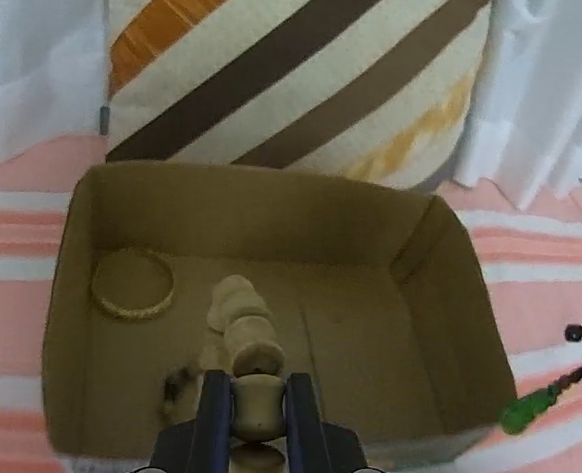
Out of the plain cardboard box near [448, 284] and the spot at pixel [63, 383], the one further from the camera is the plain cardboard box near [448, 284].
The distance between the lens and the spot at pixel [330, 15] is 37.3 centimetres.
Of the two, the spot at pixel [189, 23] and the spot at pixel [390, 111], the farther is the spot at pixel [390, 111].
